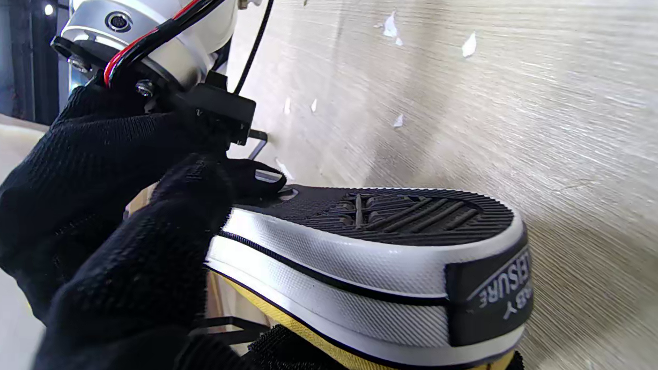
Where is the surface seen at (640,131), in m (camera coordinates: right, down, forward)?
(0.103, -0.018, 0.099)

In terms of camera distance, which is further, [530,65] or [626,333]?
[530,65]

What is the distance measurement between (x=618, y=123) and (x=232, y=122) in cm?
18.7

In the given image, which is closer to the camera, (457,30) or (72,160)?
(72,160)

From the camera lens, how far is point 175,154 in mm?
148

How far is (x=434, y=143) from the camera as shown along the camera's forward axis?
171 millimetres

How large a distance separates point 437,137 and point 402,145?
1.08 inches

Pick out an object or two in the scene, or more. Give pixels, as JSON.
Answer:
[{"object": "heel label", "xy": [500, 298]}]

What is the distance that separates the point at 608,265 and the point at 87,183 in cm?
21.4

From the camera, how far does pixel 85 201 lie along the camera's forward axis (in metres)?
0.134

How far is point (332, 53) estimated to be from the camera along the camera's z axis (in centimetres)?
28.4

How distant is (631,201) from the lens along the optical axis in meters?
0.099

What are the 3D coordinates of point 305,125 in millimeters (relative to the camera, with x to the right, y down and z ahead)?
(-26, -63, 319)

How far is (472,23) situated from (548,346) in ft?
0.506

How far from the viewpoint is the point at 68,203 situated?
0.429 feet

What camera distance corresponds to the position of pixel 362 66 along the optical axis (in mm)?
241

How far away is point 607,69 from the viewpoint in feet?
0.358

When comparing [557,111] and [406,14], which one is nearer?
[557,111]
